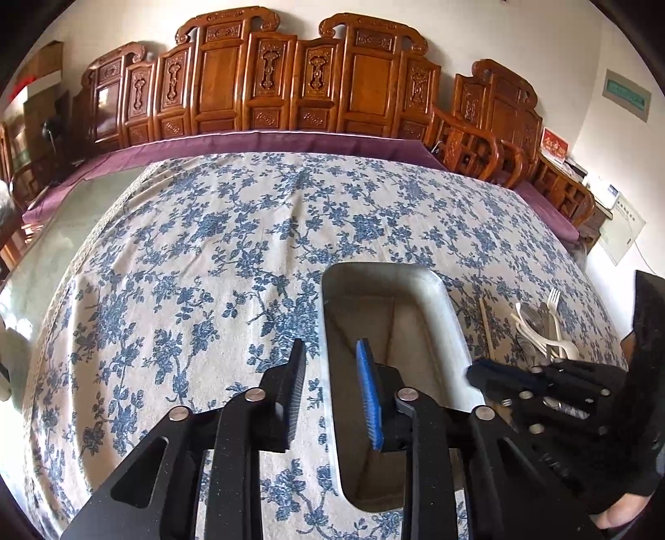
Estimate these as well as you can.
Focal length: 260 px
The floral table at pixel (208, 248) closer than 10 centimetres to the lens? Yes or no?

no

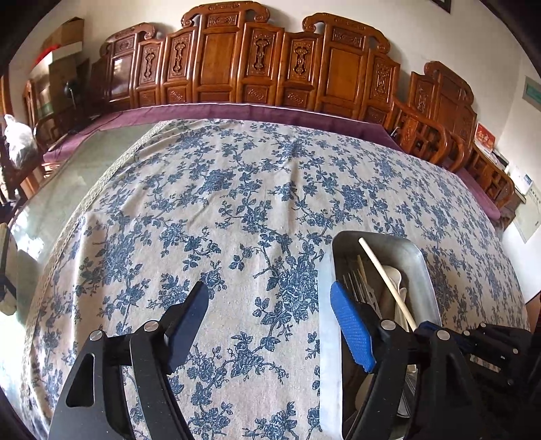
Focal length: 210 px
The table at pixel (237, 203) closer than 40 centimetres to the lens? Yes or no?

yes

